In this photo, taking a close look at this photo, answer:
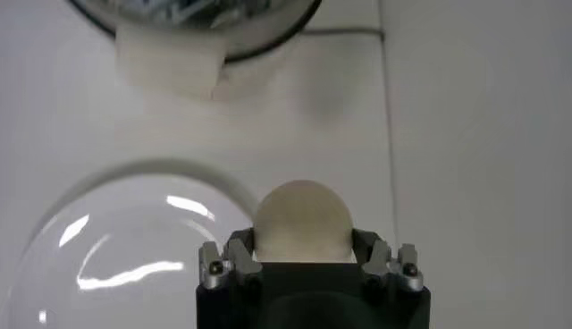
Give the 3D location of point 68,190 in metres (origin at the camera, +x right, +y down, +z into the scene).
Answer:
(-0.276, 0.029, 0.367)

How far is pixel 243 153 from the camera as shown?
1.363 feet

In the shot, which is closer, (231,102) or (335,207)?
(335,207)

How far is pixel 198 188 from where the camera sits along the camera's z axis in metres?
0.395

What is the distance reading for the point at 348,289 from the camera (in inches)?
5.69

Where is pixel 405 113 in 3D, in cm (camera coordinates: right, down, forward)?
(18.2, -8.6, 46.3)

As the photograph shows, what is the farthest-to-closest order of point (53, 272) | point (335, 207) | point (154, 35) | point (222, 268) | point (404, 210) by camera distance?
1. point (404, 210)
2. point (53, 272)
3. point (154, 35)
4. point (335, 207)
5. point (222, 268)

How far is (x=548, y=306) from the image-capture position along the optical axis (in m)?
0.261

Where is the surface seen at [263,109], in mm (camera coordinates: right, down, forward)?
(-38, -84, 427)

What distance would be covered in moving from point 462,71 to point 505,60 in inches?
2.17

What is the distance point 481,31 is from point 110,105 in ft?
1.504

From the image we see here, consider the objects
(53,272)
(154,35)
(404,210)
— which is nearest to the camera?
(154,35)

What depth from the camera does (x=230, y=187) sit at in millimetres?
408

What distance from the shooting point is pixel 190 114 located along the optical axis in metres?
0.405

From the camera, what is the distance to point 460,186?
355mm

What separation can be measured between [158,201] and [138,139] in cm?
8.6

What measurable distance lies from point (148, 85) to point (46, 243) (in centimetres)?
22.8

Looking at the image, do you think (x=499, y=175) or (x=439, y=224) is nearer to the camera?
(x=499, y=175)

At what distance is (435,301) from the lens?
1.297ft

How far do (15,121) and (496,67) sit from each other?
56.0 cm

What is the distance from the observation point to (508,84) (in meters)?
0.297

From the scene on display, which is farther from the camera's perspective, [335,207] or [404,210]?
[404,210]

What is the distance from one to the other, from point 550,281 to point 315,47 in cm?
39.2
